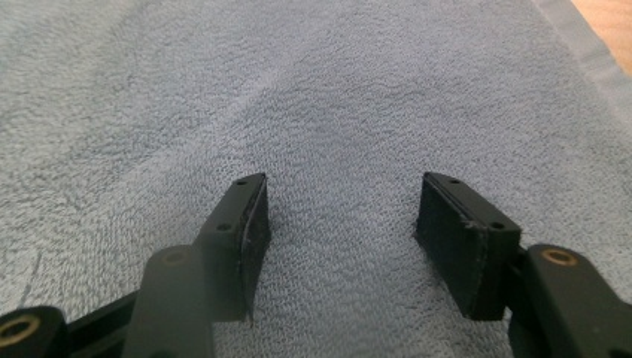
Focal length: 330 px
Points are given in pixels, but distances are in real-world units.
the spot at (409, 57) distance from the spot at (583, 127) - 8.9 cm
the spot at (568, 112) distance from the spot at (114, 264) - 20.4 cm
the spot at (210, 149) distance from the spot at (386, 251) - 8.3 cm
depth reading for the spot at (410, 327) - 9.1 cm
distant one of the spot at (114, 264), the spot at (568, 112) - The spot at (568, 112)
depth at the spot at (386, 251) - 10.5 cm
